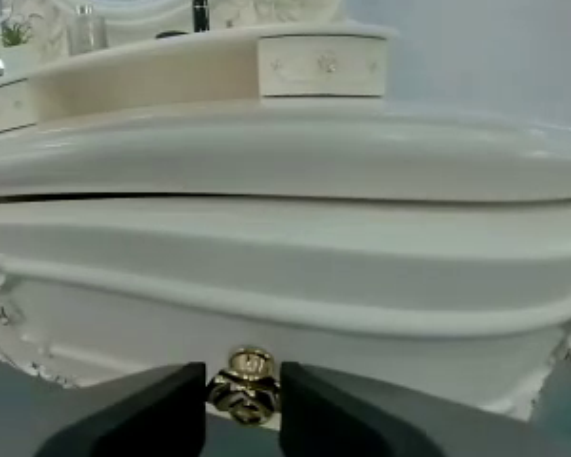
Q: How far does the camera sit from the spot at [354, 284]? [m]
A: Roughly 0.105m
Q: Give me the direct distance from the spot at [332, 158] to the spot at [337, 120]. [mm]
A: Roughly 14mm
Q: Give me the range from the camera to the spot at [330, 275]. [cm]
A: Roughly 10.4cm
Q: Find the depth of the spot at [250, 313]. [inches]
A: Roughly 4.2in
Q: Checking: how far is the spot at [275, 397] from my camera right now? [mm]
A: Roughly 99mm
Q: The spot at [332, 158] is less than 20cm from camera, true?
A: Yes
